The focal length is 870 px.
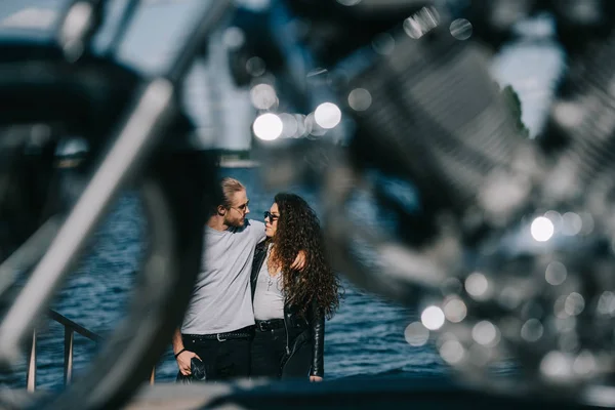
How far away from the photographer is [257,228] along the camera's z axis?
493 cm

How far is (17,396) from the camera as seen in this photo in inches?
86.2

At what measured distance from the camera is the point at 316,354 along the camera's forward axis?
470 centimetres

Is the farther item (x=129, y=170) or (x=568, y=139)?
(x=568, y=139)

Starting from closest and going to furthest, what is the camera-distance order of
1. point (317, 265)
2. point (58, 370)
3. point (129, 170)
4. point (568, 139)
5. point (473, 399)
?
point (129, 170), point (568, 139), point (473, 399), point (317, 265), point (58, 370)

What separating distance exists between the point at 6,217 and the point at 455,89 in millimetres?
1238

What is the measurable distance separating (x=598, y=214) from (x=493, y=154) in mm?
309

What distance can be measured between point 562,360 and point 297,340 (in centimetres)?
272

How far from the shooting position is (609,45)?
212 cm

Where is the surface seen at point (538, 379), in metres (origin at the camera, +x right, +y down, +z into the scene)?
(0.55, 0.41, 2.06)

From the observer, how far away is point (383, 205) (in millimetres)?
2117

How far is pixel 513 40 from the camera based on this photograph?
211 centimetres

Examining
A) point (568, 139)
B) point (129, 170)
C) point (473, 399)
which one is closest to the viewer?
point (129, 170)

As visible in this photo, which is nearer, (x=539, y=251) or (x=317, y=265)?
(x=539, y=251)

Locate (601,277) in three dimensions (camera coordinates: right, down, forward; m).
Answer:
(0.73, 0.18, 2.15)

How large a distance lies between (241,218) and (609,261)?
2.70 m

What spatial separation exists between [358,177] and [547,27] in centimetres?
60

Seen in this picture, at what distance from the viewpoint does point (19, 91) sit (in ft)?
5.87

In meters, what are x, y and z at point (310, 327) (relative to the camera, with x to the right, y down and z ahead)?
(0.01, 0.67, 4.74)

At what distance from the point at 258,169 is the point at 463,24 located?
597 mm

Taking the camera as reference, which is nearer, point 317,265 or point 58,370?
point 317,265

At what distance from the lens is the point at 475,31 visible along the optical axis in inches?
82.0

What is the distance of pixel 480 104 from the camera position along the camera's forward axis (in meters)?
2.12
